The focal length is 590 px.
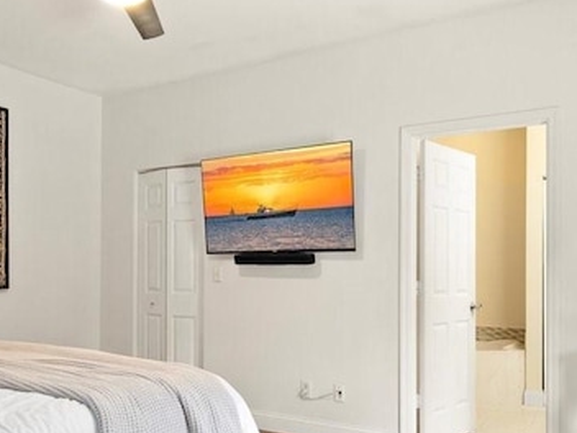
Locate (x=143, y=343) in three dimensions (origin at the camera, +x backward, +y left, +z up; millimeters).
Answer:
(-4780, 1225, -1072)

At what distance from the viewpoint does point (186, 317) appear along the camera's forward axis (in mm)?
4582

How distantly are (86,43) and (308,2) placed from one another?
1.56 metres

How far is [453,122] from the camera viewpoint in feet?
12.1

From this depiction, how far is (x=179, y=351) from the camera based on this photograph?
180 inches

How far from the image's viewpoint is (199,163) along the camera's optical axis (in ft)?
15.0

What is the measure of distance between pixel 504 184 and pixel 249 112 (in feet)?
9.31

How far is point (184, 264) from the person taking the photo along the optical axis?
4.63 meters

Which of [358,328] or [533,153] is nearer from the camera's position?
[358,328]

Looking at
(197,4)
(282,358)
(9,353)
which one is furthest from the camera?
(282,358)

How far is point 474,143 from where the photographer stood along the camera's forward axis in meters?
5.88

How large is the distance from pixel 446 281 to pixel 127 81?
2892mm

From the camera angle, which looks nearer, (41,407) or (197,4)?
(41,407)

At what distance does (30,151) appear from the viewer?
4.47 m

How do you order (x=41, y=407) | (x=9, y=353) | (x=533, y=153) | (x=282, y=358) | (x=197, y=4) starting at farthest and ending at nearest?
(x=533, y=153), (x=282, y=358), (x=197, y=4), (x=9, y=353), (x=41, y=407)

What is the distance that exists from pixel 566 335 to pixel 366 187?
4.79 feet

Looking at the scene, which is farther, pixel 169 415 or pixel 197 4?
pixel 197 4

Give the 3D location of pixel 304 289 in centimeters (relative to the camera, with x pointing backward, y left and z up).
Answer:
(-408, -10, -52)

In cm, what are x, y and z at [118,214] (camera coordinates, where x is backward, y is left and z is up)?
(-496, 146, 2)

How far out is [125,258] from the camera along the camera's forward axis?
490cm

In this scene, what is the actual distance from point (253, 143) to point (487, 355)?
9.11 ft

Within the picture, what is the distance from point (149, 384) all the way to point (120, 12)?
2.42 meters

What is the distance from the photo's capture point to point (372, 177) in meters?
3.91
